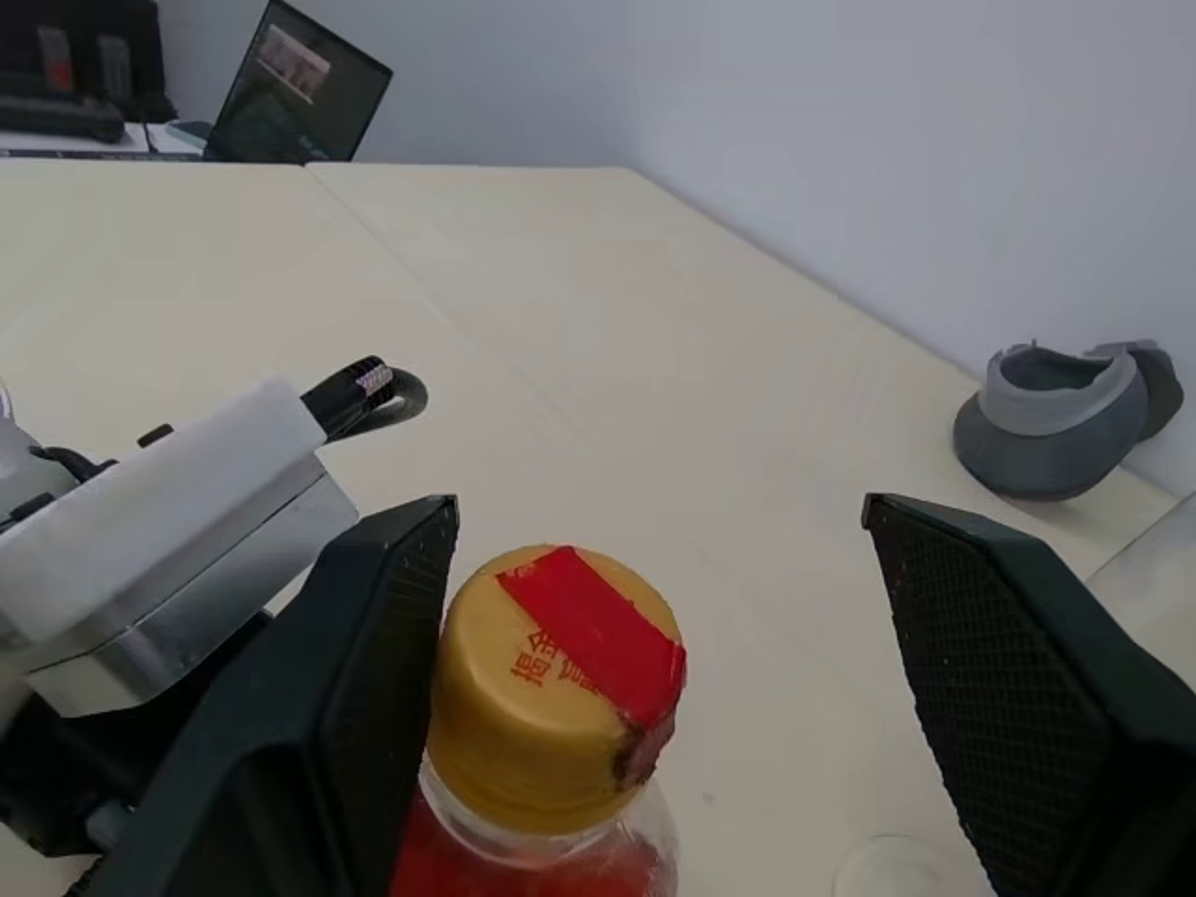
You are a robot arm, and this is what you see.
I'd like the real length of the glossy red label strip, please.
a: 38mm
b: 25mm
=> b
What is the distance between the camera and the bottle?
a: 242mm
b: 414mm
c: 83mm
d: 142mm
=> c
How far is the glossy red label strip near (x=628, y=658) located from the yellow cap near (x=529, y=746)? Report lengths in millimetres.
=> 16mm
